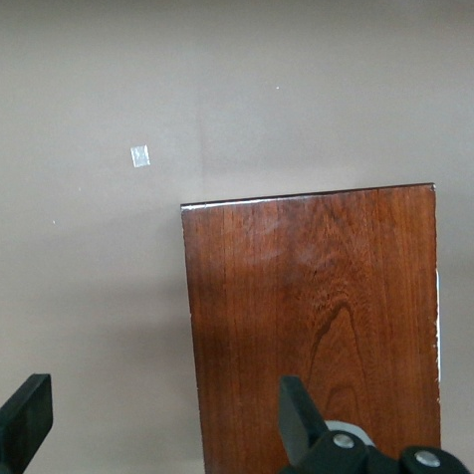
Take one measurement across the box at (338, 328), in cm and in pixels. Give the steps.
Physical size ~ 25.4 cm
Edges: (193, 341), (437, 320)
Size in the image = sqrt((437 - 193)**2 + (341 - 320)**2) = 245 px
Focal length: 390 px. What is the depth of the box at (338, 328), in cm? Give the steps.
Distance = focal length * physical size / size in the image = 390 * 25.4 / 245 = 40.4 cm
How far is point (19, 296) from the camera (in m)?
0.60
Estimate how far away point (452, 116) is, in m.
0.58
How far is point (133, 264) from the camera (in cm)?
59.6
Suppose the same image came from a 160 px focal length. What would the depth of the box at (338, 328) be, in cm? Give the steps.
Distance = focal length * physical size / size in the image = 160 * 25.4 / 245 = 16.6 cm
